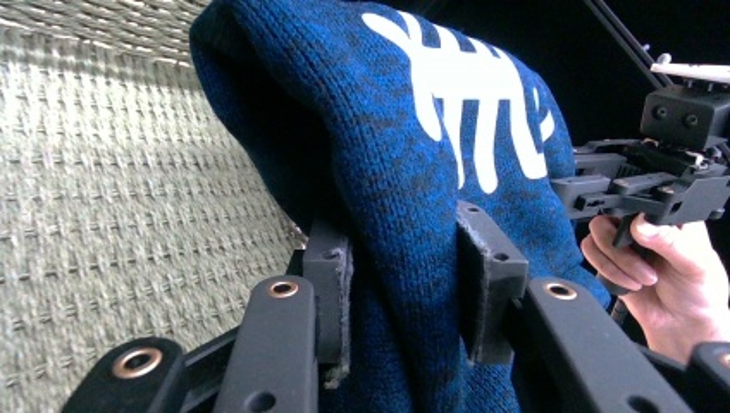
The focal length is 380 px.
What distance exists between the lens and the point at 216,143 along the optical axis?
33.7 centimetres

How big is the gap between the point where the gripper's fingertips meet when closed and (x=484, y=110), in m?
0.078

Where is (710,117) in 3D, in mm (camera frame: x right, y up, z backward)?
(208, 54, -224)

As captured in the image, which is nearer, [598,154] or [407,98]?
[407,98]

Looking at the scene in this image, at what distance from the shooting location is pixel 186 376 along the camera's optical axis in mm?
60

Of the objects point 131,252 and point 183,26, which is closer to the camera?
point 131,252

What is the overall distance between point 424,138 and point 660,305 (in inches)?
11.92

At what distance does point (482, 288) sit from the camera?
0.250ft

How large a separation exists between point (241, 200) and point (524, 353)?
0.945ft

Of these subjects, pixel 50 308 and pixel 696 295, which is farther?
pixel 696 295

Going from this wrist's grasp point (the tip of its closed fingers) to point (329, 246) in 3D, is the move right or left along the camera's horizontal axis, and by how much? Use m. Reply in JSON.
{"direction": "left", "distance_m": 0.017}

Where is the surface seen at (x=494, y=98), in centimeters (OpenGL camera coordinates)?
(5.7, 4.8, -16.4)

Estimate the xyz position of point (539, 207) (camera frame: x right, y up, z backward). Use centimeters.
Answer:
(8.3, 0.0, -17.7)

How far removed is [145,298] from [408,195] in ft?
0.734

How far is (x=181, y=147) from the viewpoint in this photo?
311 millimetres

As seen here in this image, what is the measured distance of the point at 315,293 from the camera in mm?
78

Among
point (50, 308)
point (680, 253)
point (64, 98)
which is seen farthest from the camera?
point (64, 98)

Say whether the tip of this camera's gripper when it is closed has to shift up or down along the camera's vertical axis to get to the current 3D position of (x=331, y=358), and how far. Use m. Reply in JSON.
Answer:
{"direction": "down", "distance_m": 0.025}

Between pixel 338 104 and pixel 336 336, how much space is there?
0.049m

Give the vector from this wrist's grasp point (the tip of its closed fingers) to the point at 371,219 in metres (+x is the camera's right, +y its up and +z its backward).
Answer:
(-0.008, 0.005, 0.033)

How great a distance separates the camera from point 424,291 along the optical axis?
3.26 inches

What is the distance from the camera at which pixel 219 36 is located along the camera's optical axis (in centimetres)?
8.9

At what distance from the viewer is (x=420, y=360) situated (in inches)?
3.35

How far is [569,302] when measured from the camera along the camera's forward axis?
0.224 feet

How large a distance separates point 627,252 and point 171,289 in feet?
1.039

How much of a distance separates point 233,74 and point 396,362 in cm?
8.3

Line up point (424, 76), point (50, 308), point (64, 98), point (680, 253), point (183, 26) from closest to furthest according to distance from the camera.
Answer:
point (424, 76) < point (50, 308) < point (680, 253) < point (64, 98) < point (183, 26)
